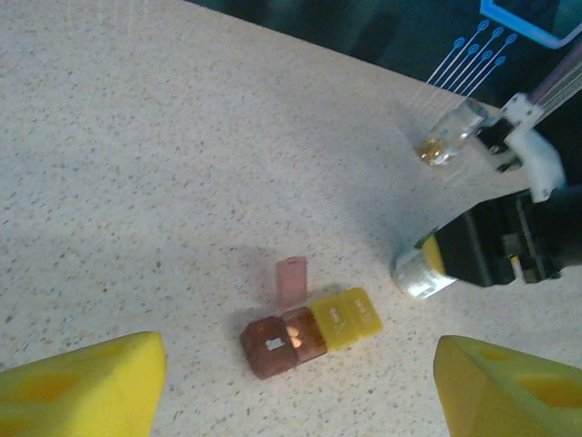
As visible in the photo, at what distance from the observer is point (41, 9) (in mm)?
377

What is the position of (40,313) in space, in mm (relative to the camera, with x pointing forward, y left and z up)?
(229, 159, -60)

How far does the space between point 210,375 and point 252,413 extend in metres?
0.038

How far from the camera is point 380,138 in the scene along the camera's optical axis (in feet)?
1.680

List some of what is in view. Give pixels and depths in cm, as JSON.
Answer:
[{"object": "pill case", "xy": [312, 326], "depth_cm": 27.9}]

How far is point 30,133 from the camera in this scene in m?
0.295

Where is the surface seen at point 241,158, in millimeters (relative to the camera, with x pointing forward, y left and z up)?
(379, 51, 62)

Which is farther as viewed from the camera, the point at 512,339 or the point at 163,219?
the point at 512,339

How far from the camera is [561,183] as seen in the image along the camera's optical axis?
0.852 feet

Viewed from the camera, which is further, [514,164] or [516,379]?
[514,164]

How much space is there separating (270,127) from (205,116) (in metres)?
0.076

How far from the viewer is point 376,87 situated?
1.952 ft

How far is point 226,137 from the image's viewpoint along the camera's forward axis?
1.270 feet

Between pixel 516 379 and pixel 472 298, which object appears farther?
pixel 472 298

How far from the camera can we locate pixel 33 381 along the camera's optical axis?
0.228ft

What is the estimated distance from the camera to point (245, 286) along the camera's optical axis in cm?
29.9

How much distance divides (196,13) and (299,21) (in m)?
0.158

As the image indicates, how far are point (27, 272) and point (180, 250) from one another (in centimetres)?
10.1
